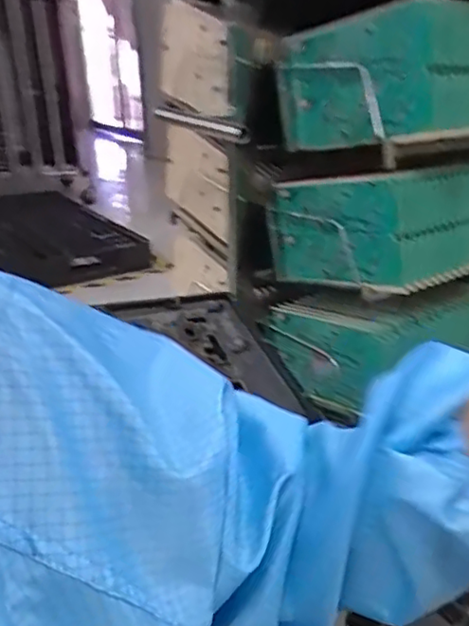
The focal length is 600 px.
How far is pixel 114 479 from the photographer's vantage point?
0.827 ft

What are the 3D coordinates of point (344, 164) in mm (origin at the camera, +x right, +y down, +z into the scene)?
(169, -222, 933)

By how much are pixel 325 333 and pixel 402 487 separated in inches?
33.81

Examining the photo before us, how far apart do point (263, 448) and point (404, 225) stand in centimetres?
65.2

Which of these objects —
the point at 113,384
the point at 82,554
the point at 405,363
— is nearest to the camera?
the point at 82,554

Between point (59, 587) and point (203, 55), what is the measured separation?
994 mm

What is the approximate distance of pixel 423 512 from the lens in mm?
223

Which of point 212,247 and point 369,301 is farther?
point 212,247

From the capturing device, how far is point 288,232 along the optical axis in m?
1.06

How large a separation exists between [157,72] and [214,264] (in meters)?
0.37

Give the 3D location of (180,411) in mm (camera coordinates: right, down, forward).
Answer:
(-25, 46, 281)

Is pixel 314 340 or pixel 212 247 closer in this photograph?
pixel 314 340

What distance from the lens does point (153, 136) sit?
122.4 centimetres

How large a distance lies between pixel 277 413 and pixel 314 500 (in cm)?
6.5

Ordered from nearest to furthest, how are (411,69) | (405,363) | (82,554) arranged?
1. (82,554)
2. (405,363)
3. (411,69)

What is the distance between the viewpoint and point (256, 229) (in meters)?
1.12

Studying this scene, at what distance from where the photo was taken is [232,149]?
3.553 ft

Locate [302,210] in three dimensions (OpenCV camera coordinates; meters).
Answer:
(0.116, -0.169, 1.026)

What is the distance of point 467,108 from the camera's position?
33.79 inches

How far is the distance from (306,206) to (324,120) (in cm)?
13.9

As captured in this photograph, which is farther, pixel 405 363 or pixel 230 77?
pixel 230 77

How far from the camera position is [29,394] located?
0.22 m

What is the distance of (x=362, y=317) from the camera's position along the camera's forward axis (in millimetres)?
1006
